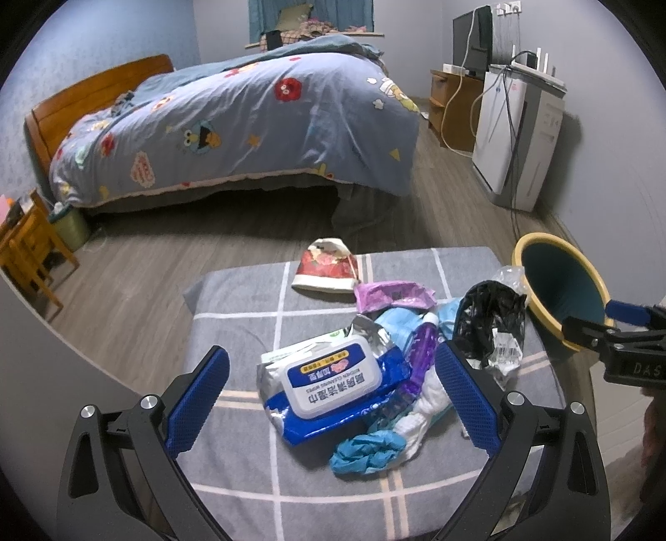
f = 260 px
1. how far the crushed red floral paper cup near (329, 267) from the white lid near (431, 318)
(a) 16.3 centimetres
(b) 25.1 centimetres
(c) 38.6 centimetres
(a) 16.3 centimetres
2. What's the minimum gripper opening that fits around the crushed red floral paper cup near (329, 267)?
(a) 1.8 centimetres
(b) 8.9 centimetres
(c) 4.0 centimetres
(d) 19.5 centimetres
(b) 8.9 centimetres
3. How far is the white lid near (431, 318) from where the picture was taken?
(a) 55.2 centimetres
(b) 18.1 centimetres
(c) 10.3 centimetres
(d) 31.6 centimetres
(d) 31.6 centimetres
4. whats closer to the camera the white appliance or the crushed red floral paper cup near (329, 267)
(a) the crushed red floral paper cup
(b) the white appliance
(a) the crushed red floral paper cup
